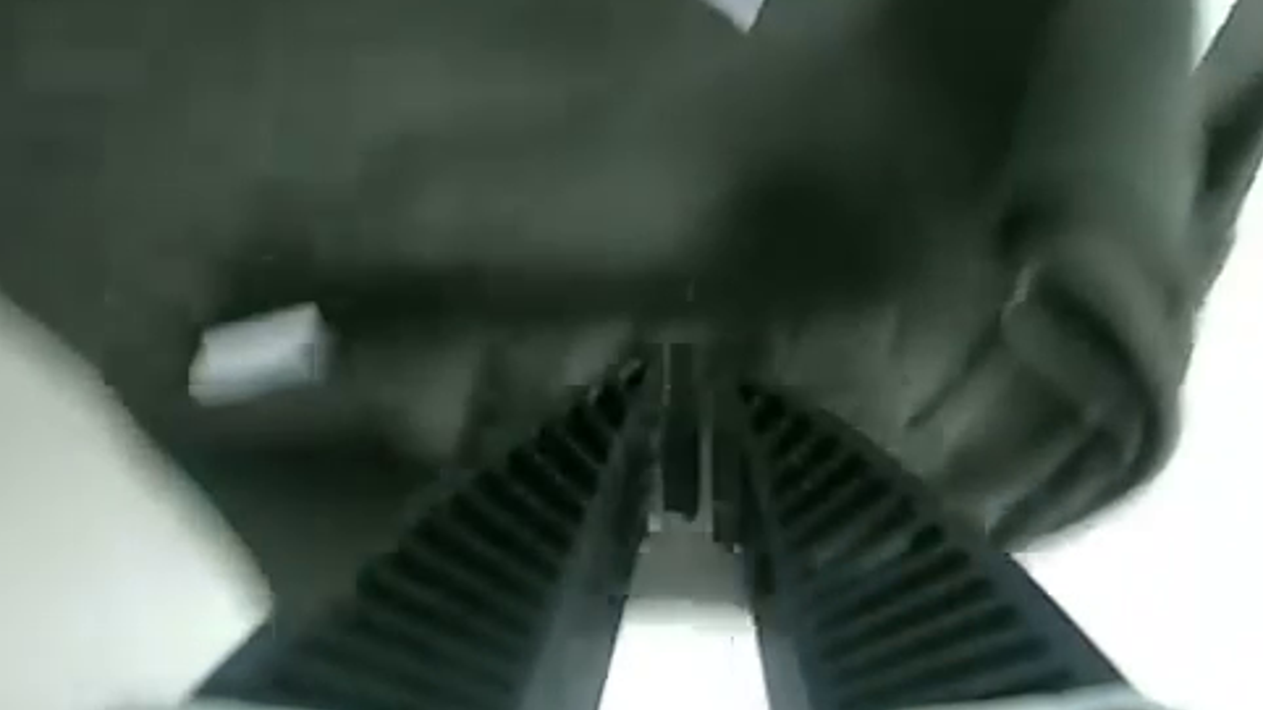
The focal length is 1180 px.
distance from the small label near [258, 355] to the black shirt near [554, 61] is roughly 65 mm
